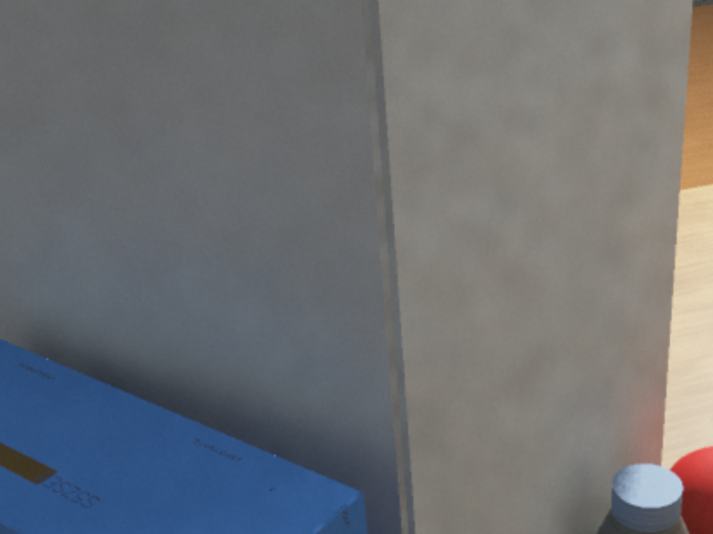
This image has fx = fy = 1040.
Which is further into the scene, the point at (362, 19) or the point at (648, 431)? The point at (648, 431)
Which one's nearer, the point at (634, 436) or the point at (11, 421)? The point at (11, 421)
From the camera's point of view, is the point at (557, 348) or the point at (610, 479) farther away? The point at (610, 479)
